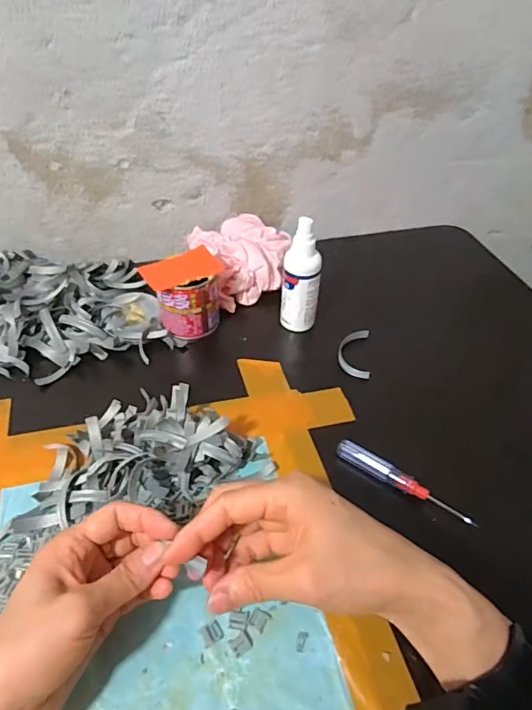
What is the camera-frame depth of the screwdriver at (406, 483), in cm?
39.5
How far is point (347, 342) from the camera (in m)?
0.50
